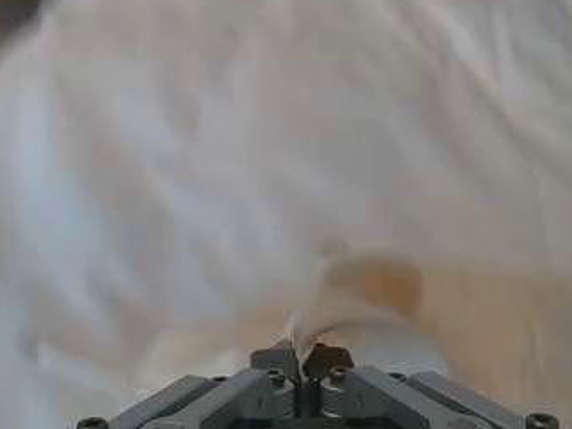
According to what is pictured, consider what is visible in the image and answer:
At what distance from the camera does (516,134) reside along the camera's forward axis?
1.602ft

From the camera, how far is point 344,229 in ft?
1.319

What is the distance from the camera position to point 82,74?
0.511m

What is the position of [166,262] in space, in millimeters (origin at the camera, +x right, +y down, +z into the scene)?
(-68, 27, 378)

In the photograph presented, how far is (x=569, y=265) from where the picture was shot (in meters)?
0.390

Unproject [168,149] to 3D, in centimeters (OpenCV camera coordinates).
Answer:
(-7.9, -4.4, 44.9)

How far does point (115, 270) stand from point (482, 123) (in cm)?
28.3

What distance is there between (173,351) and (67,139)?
19.5cm

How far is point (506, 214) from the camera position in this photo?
417 millimetres

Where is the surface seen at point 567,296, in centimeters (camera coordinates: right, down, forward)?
(15.3, 4.5, 37.3)

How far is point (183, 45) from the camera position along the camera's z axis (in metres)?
0.557

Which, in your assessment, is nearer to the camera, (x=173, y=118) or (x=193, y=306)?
(x=193, y=306)

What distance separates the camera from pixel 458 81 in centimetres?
54.2

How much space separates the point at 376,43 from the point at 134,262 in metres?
0.312

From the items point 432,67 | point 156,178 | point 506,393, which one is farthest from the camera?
point 432,67

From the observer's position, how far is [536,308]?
0.366 m

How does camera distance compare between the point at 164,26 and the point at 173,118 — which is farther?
the point at 164,26

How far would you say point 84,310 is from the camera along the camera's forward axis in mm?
350

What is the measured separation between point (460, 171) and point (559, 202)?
0.209 ft

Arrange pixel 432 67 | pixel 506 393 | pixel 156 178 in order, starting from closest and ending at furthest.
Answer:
pixel 506 393, pixel 156 178, pixel 432 67

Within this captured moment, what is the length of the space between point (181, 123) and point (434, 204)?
0.181 metres

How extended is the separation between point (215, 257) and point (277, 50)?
9.34 inches

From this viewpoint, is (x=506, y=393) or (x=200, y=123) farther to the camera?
(x=200, y=123)
